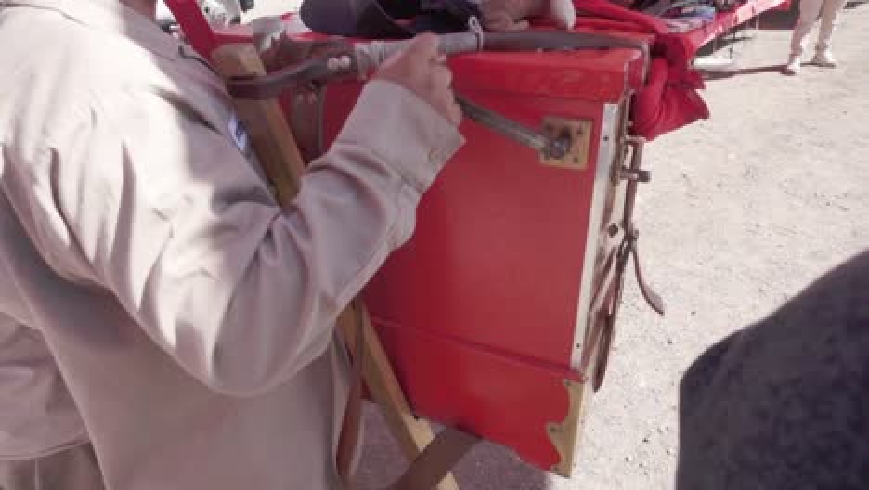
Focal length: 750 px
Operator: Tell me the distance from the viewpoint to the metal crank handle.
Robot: about 76.9 centimeters
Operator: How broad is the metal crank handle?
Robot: about 1.8 centimeters
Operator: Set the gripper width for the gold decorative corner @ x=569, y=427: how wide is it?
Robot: about 4.3 centimeters
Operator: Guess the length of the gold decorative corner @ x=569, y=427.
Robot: about 11.7 centimeters
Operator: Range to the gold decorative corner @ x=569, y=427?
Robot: about 93.8 centimeters
